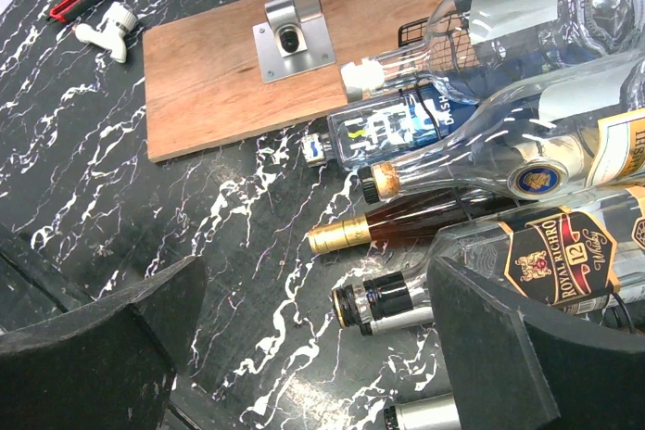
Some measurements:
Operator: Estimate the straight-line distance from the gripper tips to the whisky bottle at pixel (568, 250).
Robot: Looks like 7.3 inches.
